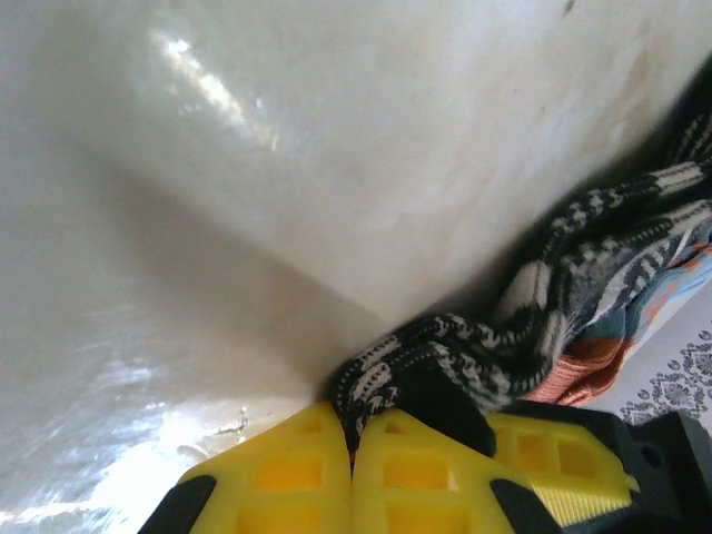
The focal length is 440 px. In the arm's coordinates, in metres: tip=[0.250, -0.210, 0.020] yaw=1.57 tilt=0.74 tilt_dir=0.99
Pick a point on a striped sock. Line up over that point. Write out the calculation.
Striped sock: pixel (523, 323)
Where the gripper would land: (334, 407)
Error right in the picture: about 0.046 m
Error up in the picture: about 0.007 m
Picture right, in the arm's axes = (cos(yaw), sin(yaw)) = (cos(1.57), sin(1.57)) = (0.001, 1.000)
Picture up, in the arm's axes = (-sin(yaw), cos(yaw)) = (-1.000, 0.001)
Move = error right * picture right + error up * picture up = 0.046 * (0.001, 1.000) + 0.007 * (-1.000, 0.001) = (-0.007, 0.046) m
Target = tip + move = (0.250, -0.210) + (-0.007, 0.046) = (0.243, -0.164) m
Length of the move = sqrt((-0.007)^2 + 0.046^2) = 0.047 m
Already lined up (within 0.02 m)? 0.047 >= 0.02, so no
